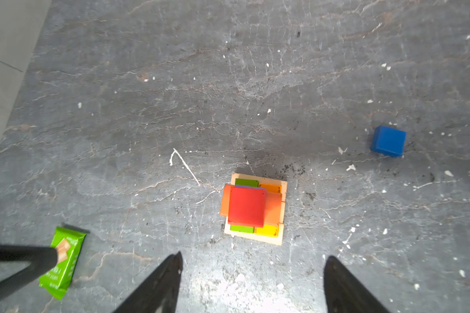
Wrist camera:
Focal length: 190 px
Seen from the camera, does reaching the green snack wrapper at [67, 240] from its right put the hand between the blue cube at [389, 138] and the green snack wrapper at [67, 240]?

yes

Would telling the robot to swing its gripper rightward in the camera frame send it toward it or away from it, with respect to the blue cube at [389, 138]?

toward it

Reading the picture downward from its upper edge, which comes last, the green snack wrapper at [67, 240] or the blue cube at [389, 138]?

the green snack wrapper

